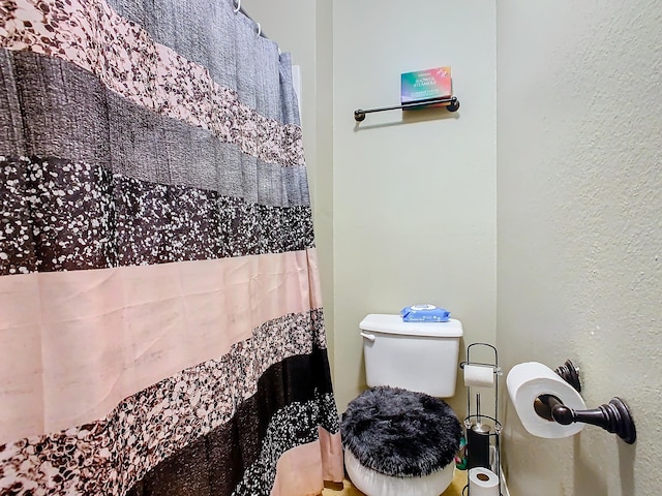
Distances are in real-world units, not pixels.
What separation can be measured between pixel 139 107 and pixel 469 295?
1.49m

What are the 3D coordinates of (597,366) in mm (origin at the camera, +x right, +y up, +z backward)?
(480, -213, -592)

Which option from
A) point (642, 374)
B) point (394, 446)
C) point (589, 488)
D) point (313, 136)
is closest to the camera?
point (642, 374)

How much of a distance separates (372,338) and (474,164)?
0.96m

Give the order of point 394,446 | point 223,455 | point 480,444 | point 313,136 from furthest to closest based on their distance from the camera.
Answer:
point 313,136 > point 480,444 > point 394,446 > point 223,455

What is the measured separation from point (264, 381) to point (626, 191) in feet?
3.68

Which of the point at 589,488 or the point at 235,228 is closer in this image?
the point at 589,488

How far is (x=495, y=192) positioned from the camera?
1.54 meters

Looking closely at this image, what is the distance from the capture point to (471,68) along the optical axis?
1580mm

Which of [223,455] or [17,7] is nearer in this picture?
[17,7]

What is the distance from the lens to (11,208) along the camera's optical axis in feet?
1.61

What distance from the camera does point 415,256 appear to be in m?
1.67

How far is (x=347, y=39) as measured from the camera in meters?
1.77

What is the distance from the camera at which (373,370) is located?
1519mm

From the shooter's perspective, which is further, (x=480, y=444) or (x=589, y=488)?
(x=480, y=444)

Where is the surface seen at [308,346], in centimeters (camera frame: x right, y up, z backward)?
(-9, -41, -137)

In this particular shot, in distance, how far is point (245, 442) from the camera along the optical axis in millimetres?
1021

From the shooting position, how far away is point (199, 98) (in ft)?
2.88

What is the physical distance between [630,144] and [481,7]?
4.87ft

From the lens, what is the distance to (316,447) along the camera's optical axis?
4.37 feet

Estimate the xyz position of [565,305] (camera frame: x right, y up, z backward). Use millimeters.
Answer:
(519, -127, -728)

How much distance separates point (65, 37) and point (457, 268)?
5.12ft

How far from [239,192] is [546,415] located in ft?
3.08
